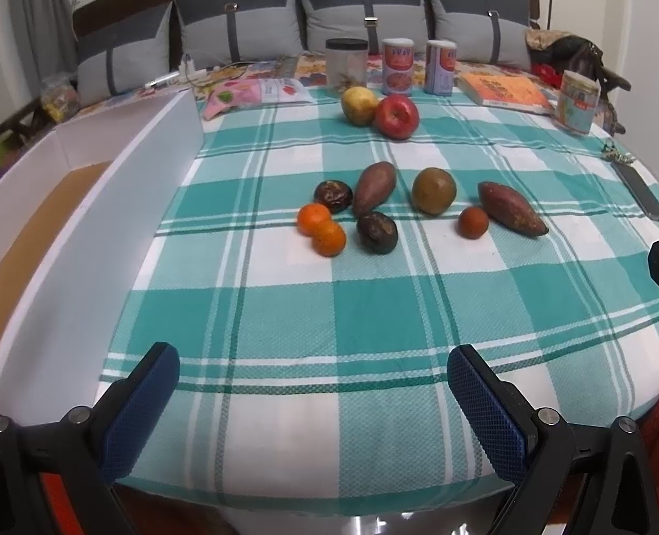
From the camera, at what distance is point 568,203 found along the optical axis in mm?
350

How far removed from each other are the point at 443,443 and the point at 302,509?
0.102 m

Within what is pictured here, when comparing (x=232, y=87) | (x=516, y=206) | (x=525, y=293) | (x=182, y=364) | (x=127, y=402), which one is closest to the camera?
(x=127, y=402)

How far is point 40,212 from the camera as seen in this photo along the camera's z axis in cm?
38.4

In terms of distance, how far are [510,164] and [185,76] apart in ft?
4.102

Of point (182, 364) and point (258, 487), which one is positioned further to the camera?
point (182, 364)

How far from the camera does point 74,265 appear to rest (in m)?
0.196

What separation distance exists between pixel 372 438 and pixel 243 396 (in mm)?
95

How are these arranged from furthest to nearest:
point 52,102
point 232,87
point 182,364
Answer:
point 52,102
point 232,87
point 182,364

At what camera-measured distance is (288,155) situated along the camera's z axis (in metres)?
0.435

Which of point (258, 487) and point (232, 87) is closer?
point (258, 487)

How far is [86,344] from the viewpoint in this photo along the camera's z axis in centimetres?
20.5

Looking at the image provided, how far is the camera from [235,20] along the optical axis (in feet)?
3.408

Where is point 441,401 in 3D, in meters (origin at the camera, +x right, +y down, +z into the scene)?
(0.079, 0.094, 0.206)

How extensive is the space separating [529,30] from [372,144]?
4.831 feet

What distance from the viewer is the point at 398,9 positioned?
106.0 centimetres

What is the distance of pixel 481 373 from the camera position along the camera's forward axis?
9.1 centimetres

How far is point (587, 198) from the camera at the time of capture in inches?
14.08

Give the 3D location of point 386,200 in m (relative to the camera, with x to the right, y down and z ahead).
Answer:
(0.064, -0.075, 0.356)

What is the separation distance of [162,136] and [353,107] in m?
0.282

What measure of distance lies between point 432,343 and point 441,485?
0.356 ft

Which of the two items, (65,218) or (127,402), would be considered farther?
(65,218)

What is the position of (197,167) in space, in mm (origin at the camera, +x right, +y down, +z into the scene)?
(-190, -144, 430)
